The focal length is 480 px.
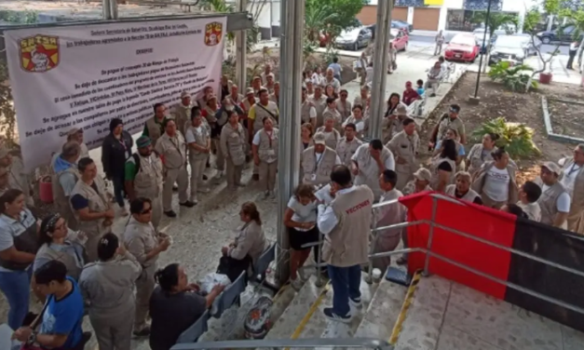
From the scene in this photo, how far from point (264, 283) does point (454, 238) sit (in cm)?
206

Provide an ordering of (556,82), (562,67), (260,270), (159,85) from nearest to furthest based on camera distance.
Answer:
(260,270)
(159,85)
(556,82)
(562,67)

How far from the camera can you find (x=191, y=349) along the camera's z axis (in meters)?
3.37

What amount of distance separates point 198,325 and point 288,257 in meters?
1.75

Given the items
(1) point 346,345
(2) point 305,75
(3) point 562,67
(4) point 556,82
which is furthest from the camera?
(3) point 562,67

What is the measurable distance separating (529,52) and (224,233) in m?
23.4

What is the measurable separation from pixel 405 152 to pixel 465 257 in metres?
2.69

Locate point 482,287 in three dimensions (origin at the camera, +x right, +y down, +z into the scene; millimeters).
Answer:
(1716, 1008, 4293)

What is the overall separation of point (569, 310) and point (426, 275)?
120 centimetres

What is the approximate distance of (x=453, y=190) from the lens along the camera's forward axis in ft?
16.8

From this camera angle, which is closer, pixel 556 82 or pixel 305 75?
pixel 305 75

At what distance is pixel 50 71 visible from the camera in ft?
19.2

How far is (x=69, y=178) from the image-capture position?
197 inches

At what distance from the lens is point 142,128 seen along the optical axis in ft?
24.2

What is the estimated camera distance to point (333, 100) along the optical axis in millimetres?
8523

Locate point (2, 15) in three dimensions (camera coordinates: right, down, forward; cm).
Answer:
(-447, -247, 738)

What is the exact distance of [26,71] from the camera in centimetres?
557

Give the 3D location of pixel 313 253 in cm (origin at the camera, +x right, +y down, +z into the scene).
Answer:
(26, 95, 579)

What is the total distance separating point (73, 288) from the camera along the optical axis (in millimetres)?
3236

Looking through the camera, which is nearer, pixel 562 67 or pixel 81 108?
pixel 81 108

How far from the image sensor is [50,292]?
123 inches

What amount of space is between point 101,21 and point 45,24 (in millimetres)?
830

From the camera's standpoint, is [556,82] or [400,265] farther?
[556,82]
